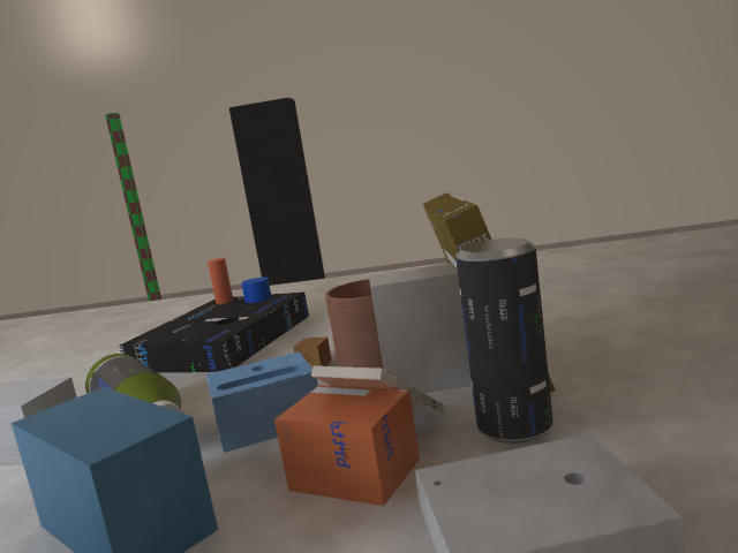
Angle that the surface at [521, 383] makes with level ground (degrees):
90°
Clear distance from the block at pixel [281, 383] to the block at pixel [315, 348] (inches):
2.7in
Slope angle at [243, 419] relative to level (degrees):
90°
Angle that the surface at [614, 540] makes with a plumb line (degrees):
0°
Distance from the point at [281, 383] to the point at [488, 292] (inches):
7.2in
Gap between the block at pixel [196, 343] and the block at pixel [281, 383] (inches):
5.2in
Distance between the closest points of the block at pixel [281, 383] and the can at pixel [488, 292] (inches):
4.9in
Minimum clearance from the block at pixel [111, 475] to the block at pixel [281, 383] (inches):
2.4in
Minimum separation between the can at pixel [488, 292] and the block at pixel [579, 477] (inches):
1.8in
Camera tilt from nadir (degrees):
79°
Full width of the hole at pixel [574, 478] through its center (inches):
0.4in
